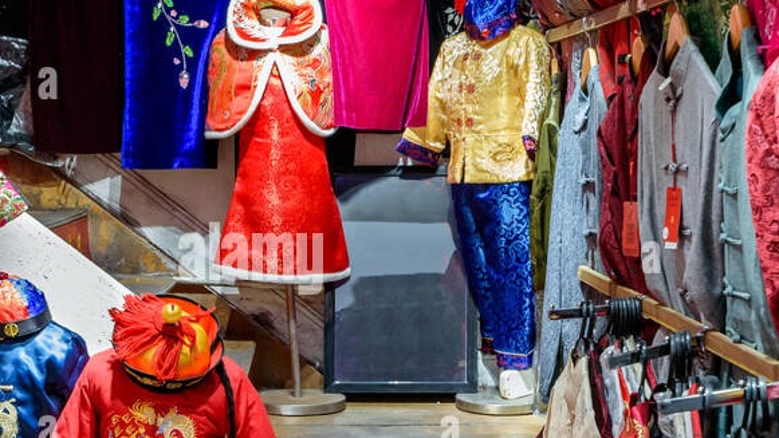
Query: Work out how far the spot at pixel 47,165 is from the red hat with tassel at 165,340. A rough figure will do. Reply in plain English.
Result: Estimated: 1.0 m.
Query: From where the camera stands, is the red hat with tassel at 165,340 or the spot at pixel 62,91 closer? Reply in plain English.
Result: The red hat with tassel at 165,340 is the nearer one.
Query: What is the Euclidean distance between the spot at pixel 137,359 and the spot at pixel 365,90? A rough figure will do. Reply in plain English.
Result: Around 1.1 m.
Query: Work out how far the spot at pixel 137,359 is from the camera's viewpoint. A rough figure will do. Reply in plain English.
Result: About 2.8 m from the camera.
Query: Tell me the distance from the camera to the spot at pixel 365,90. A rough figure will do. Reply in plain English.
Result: Somewhere near 3.6 m.
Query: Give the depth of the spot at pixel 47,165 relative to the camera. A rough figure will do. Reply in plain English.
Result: It's roughly 3.7 m from the lens.
